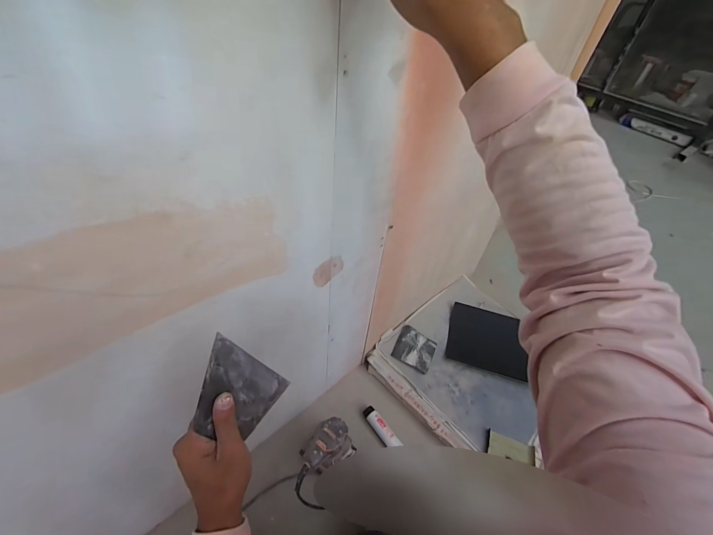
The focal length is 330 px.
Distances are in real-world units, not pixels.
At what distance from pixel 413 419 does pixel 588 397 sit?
2.514 feet

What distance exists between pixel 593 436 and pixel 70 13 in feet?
1.368

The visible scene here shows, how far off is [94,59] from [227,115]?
0.334 feet

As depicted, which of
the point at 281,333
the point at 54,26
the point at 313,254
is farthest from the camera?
the point at 281,333

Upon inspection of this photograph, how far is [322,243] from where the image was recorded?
52.2cm

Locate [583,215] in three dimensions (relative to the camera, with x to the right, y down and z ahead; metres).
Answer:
(0.173, -0.040, 0.250)

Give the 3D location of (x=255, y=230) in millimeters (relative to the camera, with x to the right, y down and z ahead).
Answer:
(-127, -46, 411)

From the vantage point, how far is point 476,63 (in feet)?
0.799

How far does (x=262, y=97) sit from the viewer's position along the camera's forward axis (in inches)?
12.71

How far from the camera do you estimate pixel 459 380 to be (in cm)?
96.9

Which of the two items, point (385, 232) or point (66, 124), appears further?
point (385, 232)

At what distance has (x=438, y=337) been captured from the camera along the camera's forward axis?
1.066 metres

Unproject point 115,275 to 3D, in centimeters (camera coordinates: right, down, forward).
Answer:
(-24.3, 0.8, 33.1)

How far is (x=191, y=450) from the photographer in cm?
34.6

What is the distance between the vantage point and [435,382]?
0.960 metres

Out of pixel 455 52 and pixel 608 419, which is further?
pixel 455 52

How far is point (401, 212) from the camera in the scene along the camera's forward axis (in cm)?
64.7

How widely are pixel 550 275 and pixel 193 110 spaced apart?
0.339m

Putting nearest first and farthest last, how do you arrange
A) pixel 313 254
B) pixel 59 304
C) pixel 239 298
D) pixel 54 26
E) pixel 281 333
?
pixel 54 26
pixel 59 304
pixel 239 298
pixel 313 254
pixel 281 333

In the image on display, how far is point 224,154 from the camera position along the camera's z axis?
0.326 metres

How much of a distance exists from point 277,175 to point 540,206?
278 millimetres

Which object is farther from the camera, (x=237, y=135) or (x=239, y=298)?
(x=239, y=298)

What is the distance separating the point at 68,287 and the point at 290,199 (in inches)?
9.50
